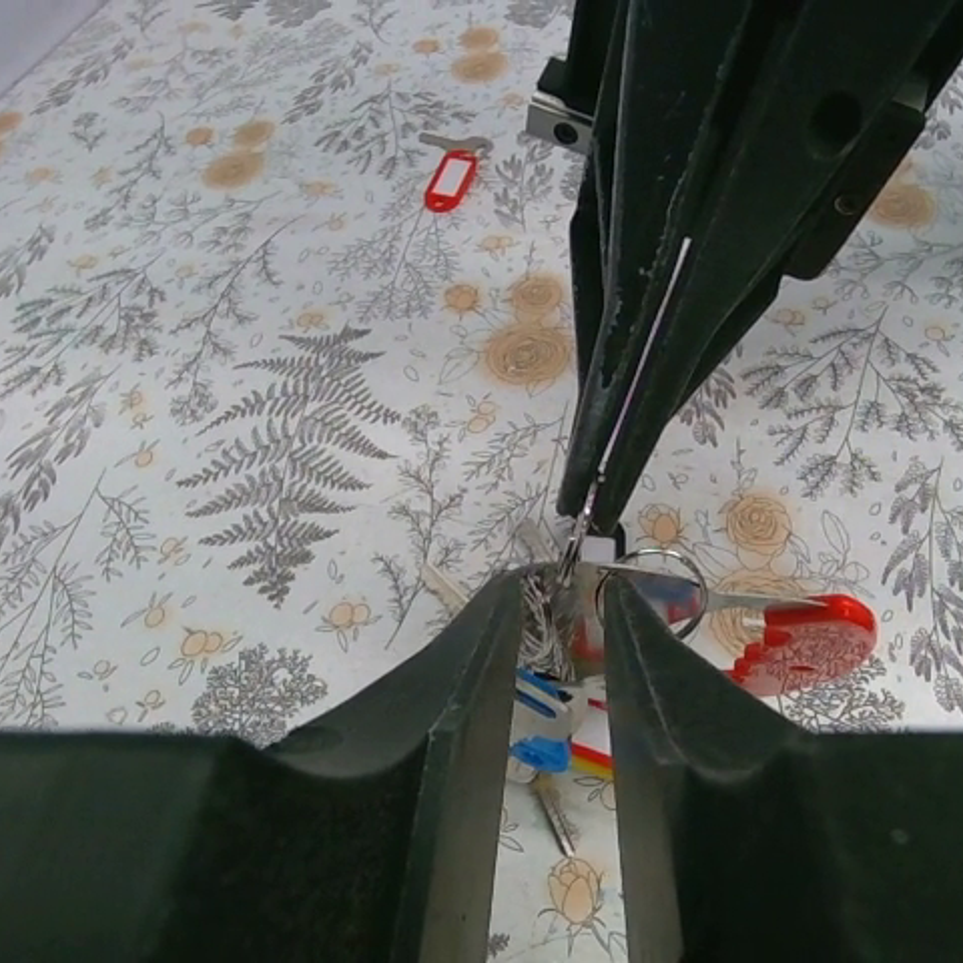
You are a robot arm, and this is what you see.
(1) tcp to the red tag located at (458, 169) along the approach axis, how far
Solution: Estimated 36.4 centimetres.
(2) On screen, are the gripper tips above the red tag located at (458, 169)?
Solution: No.
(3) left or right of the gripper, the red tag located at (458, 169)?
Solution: It's left for the red tag located at (458, 169).
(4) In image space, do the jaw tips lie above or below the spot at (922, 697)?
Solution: In the picture, the jaw tips are above the spot at (922, 697).
